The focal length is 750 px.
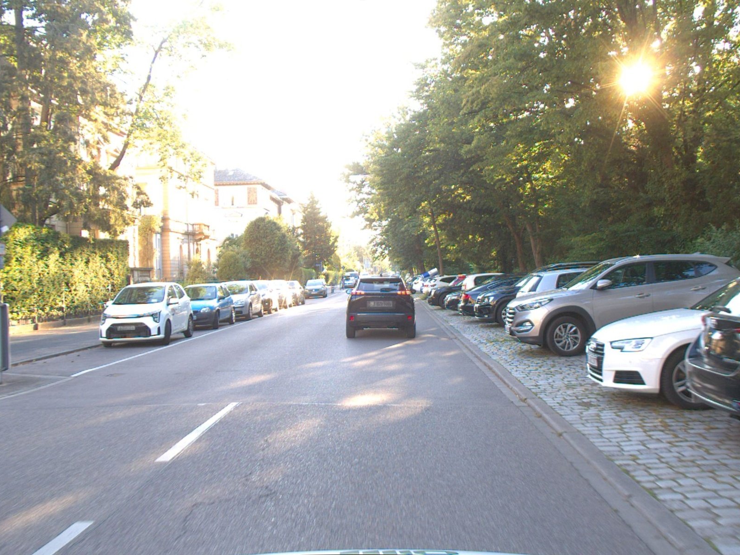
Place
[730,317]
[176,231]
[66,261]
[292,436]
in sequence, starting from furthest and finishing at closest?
[176,231] > [66,261] > [292,436] > [730,317]

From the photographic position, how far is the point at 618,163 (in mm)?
25786

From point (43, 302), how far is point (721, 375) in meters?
22.6

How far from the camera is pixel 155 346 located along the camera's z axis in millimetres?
18422

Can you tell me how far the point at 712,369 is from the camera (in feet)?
21.6

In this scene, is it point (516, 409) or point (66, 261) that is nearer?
point (516, 409)

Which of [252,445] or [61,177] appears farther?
[61,177]

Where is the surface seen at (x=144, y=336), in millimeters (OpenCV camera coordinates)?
(-5392, 1332, 17743)

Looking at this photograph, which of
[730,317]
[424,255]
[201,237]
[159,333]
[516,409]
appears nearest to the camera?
[730,317]

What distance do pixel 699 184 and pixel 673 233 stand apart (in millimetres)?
2060

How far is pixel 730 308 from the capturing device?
663cm

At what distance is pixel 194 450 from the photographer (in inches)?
264

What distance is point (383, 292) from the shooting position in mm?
17996

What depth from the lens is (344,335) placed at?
2011cm

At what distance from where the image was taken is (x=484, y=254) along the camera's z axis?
153ft

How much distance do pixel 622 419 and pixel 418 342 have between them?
33.4 ft

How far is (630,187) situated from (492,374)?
1539 cm

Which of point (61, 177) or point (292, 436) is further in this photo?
point (61, 177)

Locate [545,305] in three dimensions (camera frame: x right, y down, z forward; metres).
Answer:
(3.15, 0.47, 13.45)

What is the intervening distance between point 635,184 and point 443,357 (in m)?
13.3

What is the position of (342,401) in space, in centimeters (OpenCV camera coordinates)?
(-35, 149, 937)

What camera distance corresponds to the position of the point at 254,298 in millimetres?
29244

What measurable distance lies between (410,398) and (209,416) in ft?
8.61
